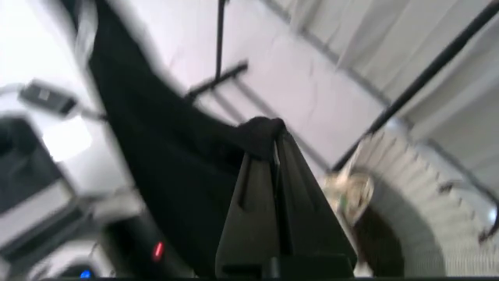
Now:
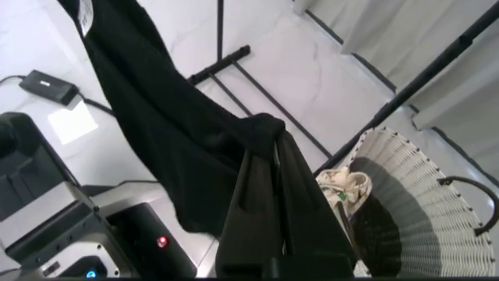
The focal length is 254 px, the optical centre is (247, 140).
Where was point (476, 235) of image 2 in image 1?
[480, 243]
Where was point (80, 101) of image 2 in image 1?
[78, 113]
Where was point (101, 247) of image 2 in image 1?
[93, 251]
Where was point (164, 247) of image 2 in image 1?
[160, 256]
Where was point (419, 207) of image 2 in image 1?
[421, 216]
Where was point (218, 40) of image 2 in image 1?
[218, 54]
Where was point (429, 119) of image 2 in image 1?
[425, 132]
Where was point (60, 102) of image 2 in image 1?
[59, 111]
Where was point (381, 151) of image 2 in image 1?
[381, 158]
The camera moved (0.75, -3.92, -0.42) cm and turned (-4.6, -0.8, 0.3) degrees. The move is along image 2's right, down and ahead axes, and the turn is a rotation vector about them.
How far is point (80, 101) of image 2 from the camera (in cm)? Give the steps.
In image 1: (78, 113)
Lens distortion: small
Corrected for the turn = (78, 113) rotated by (4.6, 0.8, -0.3) degrees = (81, 93)
Parallax in y = 93 - 101 = -8 px, too small to triangulate
Depth ≈ 112.5 cm
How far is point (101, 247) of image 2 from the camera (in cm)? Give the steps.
In image 1: (93, 251)
Lens distortion: small
Corrected for the turn = (93, 251) rotated by (4.6, 0.8, -0.3) degrees = (103, 227)
Parallax in y = 227 - 247 = -20 px
Pixels from centre = 227 - 140 = 87 px
Depth = (focal length × move down - pixels from centre × move ahead) / parallax = (254 × (-3.92) - 87 × (-0.42)) / (-20) = (-995.68 - (-36.54)) / (-20) = -959.14 / (-20) = 48.0 cm
